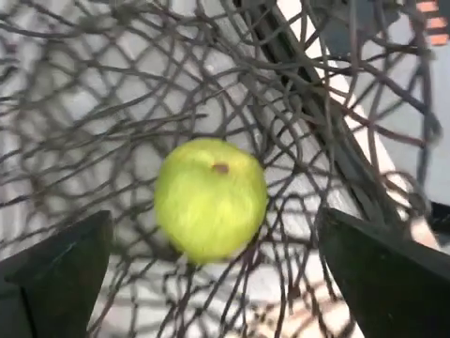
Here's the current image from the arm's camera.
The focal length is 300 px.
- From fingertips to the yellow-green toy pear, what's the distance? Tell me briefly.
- 0.074 metres.
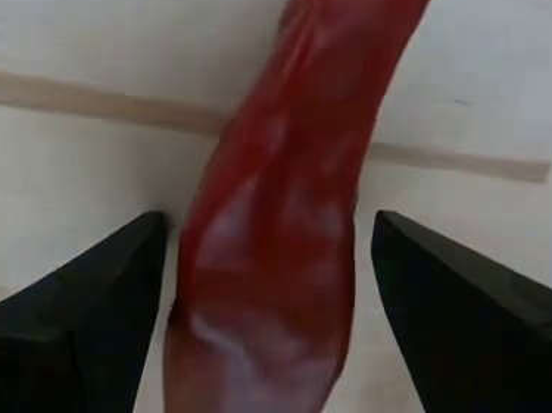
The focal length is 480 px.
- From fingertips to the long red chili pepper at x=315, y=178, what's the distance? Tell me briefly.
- 0.029 metres.
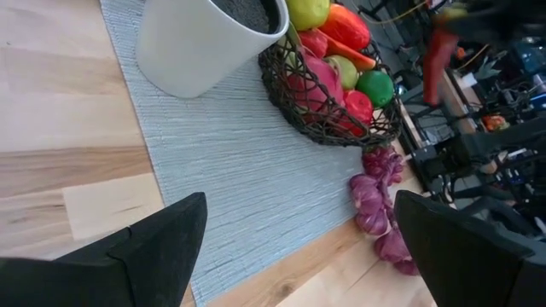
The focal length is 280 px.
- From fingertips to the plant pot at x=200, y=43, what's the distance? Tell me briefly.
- 0.195 metres.
